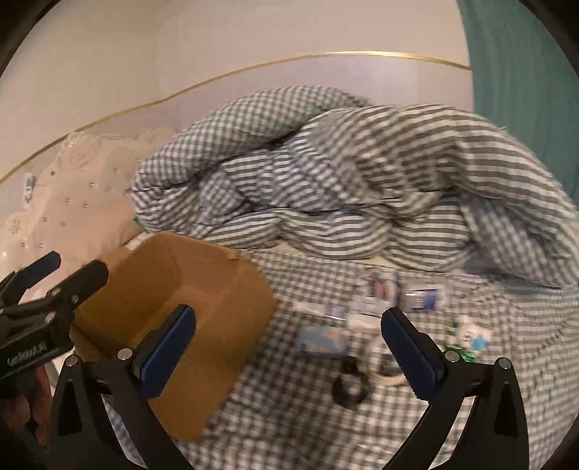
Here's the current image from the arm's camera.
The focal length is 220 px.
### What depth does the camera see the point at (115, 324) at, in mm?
321 mm.

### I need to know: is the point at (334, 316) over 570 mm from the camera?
No.

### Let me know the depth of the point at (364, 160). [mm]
356 mm.

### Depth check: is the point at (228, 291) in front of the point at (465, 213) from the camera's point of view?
Yes.

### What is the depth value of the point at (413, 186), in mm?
365 mm.

